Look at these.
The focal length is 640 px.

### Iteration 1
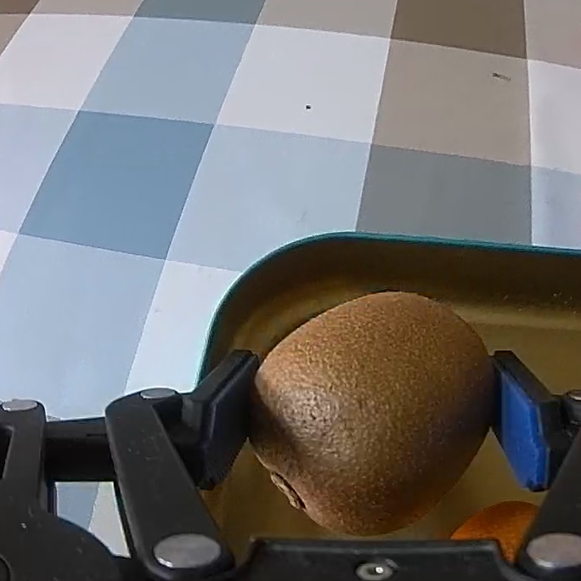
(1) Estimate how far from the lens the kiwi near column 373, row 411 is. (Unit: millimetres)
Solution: I'd say 119 mm.

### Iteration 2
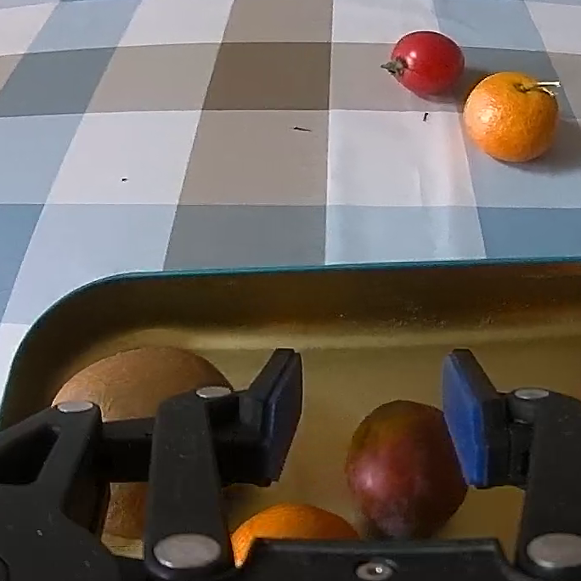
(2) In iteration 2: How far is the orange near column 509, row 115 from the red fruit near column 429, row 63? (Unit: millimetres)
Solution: roughly 56 mm
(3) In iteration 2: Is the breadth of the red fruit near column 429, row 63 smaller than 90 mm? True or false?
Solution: true
